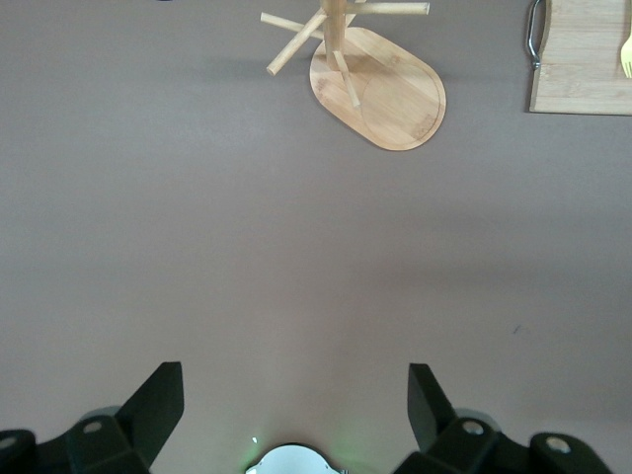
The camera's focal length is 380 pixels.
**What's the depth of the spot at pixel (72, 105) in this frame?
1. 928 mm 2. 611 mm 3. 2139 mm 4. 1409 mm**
2.

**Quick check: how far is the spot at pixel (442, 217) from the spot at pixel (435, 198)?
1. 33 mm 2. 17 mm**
1.

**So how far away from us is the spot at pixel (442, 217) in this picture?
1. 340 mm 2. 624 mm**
2.

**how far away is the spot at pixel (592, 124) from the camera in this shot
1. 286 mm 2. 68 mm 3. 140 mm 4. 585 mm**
4.

